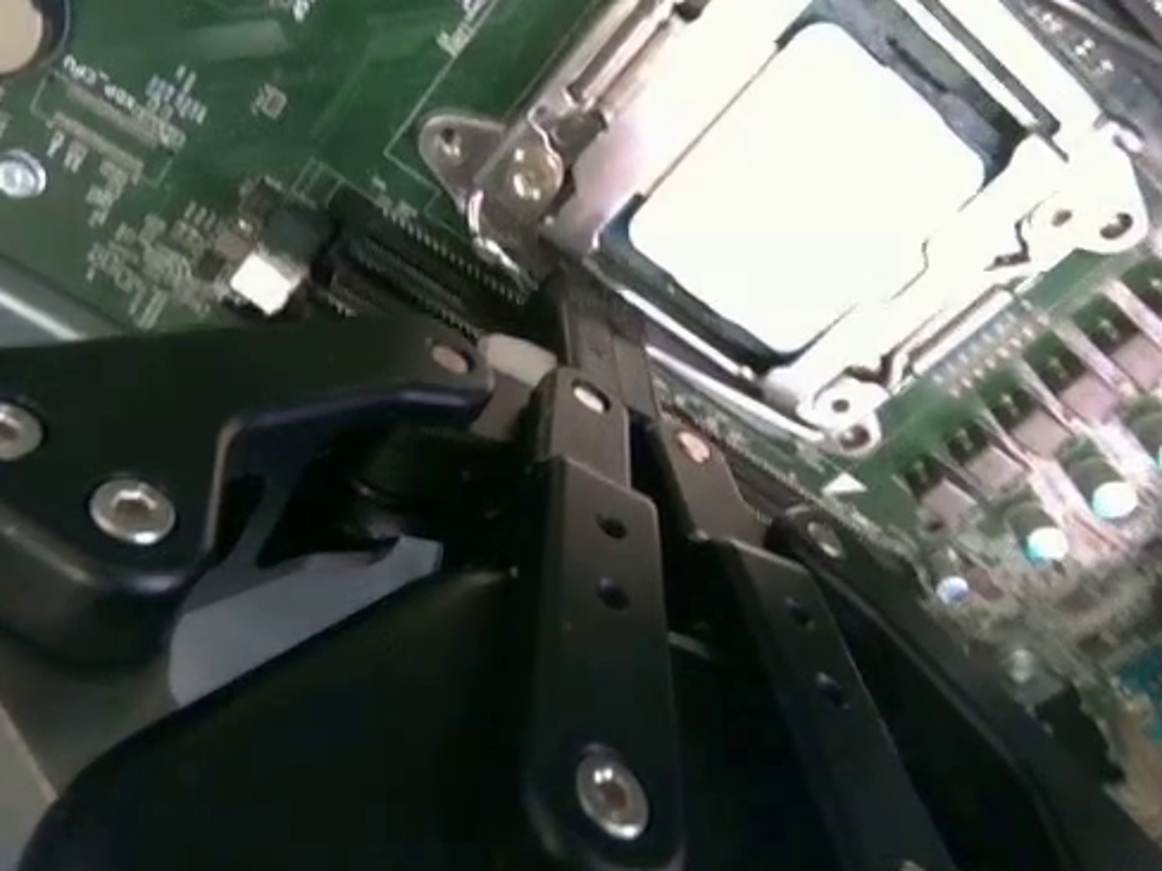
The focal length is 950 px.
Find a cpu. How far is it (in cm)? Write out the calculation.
Position in the image: (841, 172)
Opposite edges: (713, 308), (913, 88)
Span in pixels = sqrt((913 - 713)**2 + (308 - 88)**2) = 297 px
Physical span ~ 4.4 cm
Distance from the camera = focal length * physical span / span in pixels = 950 * 4.4 / 297 = 14.1 cm
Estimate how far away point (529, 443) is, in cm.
11.3
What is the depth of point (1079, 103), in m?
0.143
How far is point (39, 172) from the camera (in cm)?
15.1
